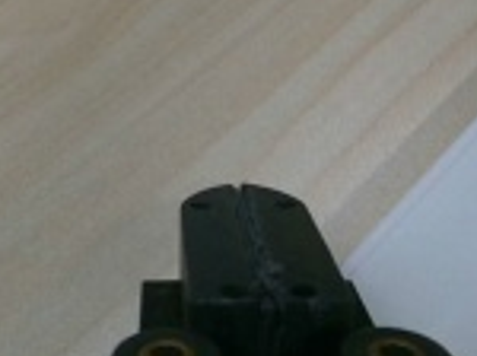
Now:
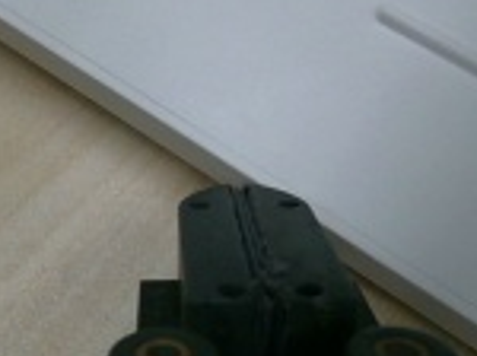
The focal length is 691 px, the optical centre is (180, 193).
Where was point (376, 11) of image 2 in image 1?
out of view
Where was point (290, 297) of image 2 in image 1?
on the gripper
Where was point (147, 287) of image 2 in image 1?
on the gripper
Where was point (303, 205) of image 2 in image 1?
moved
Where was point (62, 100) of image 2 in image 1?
out of view
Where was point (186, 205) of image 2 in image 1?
on the gripper
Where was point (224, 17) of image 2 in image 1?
out of view
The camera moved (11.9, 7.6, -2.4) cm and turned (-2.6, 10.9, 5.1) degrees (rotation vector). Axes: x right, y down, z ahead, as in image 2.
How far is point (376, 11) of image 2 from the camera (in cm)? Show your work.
Same point in image 1: out of view, so can't triangulate
Depth by eye: about 11.9 cm
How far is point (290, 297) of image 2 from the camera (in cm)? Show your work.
Same point in image 1: it moves with the camera, so can't triangulate
Depth by eye: about 7.4 cm
